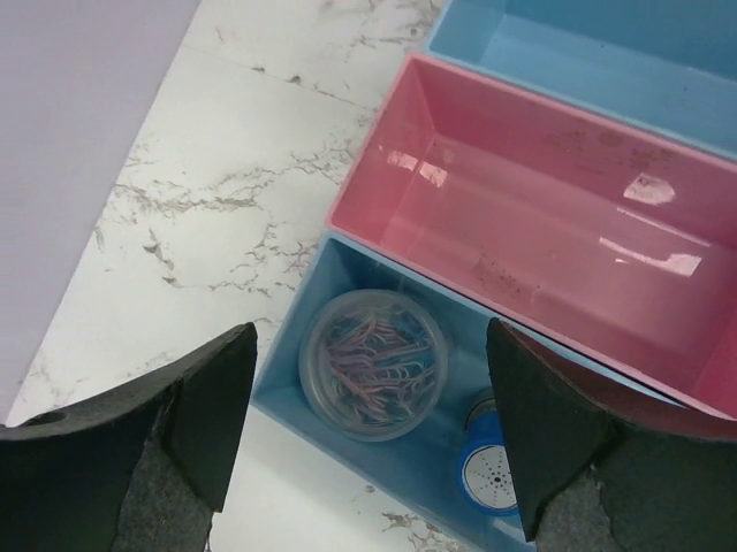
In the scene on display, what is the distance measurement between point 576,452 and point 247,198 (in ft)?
0.743

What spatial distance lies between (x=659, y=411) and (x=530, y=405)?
34mm

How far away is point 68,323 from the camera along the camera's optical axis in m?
0.287

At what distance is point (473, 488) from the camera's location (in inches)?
5.98

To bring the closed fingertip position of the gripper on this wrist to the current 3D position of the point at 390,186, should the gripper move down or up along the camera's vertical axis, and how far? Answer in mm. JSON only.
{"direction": "up", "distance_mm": 61}

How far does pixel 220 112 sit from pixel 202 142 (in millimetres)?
22

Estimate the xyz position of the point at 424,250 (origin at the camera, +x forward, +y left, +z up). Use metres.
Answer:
(0.230, -0.025, 0.014)

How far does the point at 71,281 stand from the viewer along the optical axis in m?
0.290

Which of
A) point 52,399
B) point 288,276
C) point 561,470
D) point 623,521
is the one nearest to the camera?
point 623,521

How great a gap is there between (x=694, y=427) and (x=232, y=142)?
26.6 cm

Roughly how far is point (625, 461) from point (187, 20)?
332 mm

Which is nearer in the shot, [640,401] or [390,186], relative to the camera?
[640,401]

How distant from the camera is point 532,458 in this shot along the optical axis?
10.7cm

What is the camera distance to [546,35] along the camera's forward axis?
226 millimetres

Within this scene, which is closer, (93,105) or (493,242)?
(493,242)

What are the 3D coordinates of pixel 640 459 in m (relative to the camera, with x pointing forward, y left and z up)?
(0.064, -0.038, -0.026)

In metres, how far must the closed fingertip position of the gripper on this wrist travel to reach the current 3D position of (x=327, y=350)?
0.046

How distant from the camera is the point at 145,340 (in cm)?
27.0

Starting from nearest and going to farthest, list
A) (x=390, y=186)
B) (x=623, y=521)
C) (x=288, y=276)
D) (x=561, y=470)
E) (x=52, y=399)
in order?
(x=623, y=521)
(x=561, y=470)
(x=390, y=186)
(x=288, y=276)
(x=52, y=399)

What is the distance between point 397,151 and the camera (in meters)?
0.198

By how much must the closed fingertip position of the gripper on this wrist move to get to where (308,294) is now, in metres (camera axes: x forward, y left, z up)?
(0.024, 0.024, 0.012)

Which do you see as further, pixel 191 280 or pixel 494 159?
pixel 191 280

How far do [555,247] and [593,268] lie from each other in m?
0.019

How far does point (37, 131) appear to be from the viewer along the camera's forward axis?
9.29 inches

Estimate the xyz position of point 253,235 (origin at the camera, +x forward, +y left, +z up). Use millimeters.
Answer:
(260, 70, 25)

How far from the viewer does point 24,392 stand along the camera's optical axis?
289mm

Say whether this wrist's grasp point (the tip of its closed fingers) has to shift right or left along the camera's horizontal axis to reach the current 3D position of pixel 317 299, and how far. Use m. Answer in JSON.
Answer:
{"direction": "left", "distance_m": 0.022}
